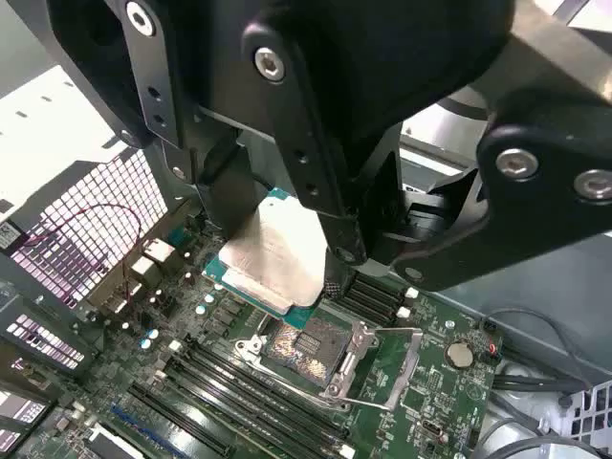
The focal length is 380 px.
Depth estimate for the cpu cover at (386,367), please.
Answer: I'd estimate 30.2 cm.
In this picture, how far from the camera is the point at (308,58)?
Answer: The point at (308,58) sits about 6.1 cm away.
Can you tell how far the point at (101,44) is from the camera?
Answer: Roughly 9.2 cm from the viewpoint.
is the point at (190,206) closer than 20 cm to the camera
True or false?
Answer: False
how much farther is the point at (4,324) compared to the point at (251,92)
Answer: Estimated 13.5 cm.
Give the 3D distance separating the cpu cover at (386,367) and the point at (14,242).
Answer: Around 26.6 cm.
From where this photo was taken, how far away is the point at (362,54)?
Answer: It's 6.2 cm away.
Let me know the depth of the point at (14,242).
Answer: I'd say 21.1 cm.
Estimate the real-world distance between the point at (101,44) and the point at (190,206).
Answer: ~27.6 cm
